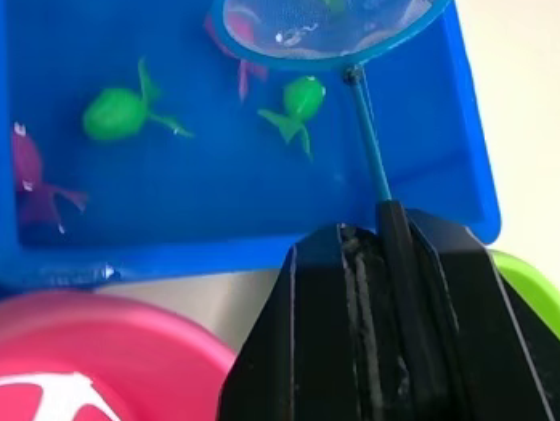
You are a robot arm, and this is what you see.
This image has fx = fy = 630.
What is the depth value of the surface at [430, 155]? Roughly 26.3 cm from the viewpoint.
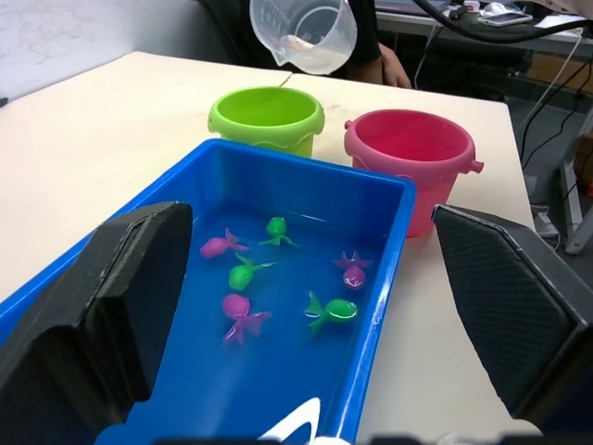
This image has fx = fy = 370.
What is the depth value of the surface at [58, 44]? Roughly 66.7 cm from the viewpoint.
